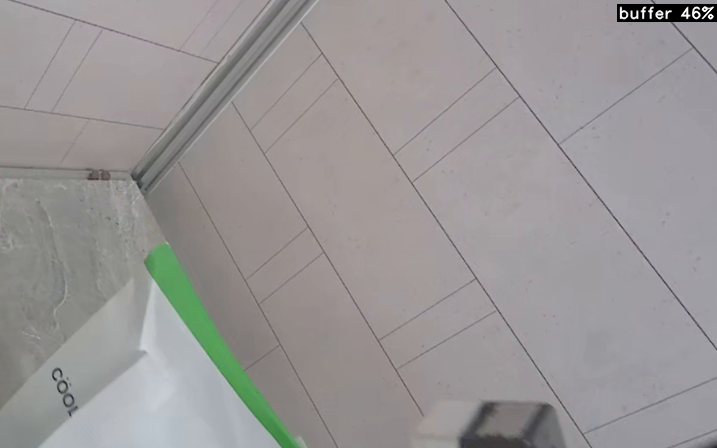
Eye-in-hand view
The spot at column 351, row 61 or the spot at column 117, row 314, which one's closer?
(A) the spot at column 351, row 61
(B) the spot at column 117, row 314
B
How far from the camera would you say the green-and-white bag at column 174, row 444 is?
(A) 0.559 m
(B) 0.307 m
B
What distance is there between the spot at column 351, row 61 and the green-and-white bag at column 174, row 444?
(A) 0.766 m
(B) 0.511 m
B
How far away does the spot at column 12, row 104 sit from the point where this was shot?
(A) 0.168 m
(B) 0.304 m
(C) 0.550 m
C
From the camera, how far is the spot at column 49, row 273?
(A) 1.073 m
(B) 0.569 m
B
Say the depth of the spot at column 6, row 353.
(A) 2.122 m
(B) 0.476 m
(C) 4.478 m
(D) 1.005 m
B
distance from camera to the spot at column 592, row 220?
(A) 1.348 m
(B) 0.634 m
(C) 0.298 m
B
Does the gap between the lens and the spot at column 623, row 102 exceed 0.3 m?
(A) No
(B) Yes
B
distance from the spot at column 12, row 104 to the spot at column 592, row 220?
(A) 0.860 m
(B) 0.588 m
B
